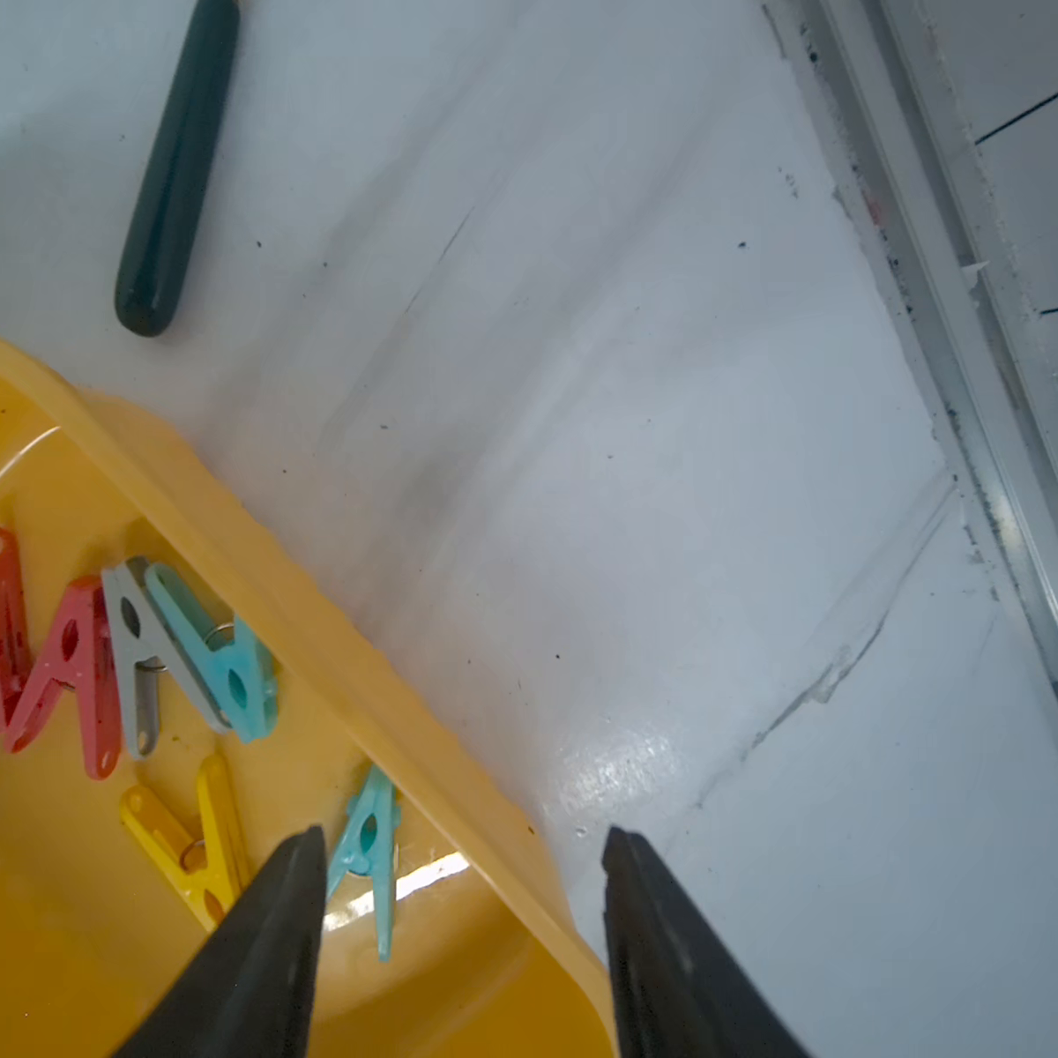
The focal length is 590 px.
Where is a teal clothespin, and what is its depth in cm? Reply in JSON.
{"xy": [235, 666], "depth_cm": 17.2}
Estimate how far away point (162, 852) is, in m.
0.181
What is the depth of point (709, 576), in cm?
18.2
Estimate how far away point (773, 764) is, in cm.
18.9
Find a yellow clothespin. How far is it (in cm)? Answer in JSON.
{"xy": [206, 868], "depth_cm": 18.1}
